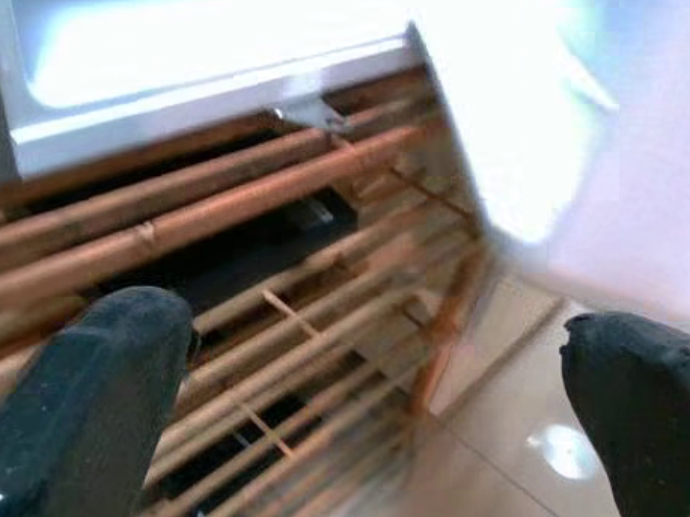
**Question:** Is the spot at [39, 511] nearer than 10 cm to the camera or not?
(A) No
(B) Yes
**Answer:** B

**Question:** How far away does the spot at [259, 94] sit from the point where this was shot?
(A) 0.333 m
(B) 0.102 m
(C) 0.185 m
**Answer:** A

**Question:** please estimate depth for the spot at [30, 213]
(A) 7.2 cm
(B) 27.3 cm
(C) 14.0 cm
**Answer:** B

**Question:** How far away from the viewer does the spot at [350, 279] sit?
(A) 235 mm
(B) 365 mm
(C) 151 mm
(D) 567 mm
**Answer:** D

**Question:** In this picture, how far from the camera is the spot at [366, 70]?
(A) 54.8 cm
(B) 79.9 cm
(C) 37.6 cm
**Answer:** C

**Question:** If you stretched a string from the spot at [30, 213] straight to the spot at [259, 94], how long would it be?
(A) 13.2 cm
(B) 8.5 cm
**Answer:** A

